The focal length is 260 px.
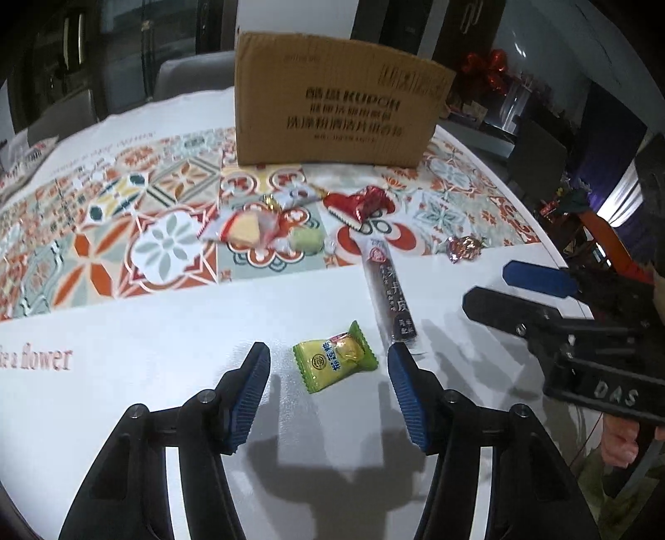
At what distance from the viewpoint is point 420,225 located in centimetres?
24.1

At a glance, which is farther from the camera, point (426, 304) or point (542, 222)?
point (542, 222)

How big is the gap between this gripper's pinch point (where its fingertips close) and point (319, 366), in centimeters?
1.9

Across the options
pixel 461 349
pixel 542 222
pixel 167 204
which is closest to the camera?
pixel 461 349

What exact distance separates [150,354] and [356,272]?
0.161 meters

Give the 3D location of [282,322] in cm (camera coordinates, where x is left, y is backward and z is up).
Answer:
(3.0, -16.3, -2.6)

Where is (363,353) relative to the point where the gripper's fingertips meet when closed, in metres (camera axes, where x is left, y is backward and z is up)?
(-0.021, -0.018, -0.008)

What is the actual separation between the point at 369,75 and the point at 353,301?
21.5cm

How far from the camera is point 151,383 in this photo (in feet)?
0.402

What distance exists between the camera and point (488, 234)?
0.850ft

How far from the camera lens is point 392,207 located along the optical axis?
24.9 cm

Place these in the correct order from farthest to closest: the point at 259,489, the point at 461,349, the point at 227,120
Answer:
1. the point at 227,120
2. the point at 461,349
3. the point at 259,489

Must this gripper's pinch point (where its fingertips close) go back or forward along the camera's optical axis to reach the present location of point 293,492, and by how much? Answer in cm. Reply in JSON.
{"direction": "back", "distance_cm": 2.5}

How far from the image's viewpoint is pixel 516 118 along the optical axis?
2081 mm

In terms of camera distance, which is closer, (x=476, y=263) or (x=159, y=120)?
(x=476, y=263)

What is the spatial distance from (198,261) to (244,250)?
0.038 m

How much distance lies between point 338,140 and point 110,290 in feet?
0.871

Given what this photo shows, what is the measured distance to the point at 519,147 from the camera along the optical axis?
1.033 metres

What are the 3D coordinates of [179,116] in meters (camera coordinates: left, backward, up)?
(0.280, -0.341, 0.310)

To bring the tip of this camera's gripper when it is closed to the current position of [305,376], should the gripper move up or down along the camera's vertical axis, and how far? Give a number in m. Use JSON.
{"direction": "down", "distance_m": 0.021}

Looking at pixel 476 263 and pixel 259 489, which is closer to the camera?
pixel 259 489

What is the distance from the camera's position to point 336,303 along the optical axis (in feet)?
0.581

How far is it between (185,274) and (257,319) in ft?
0.221

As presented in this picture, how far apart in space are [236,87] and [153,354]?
231mm

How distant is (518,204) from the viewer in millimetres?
330

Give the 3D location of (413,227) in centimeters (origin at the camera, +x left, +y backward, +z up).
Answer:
(-8.2, -23.7, 5.3)

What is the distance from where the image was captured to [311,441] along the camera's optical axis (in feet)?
0.409
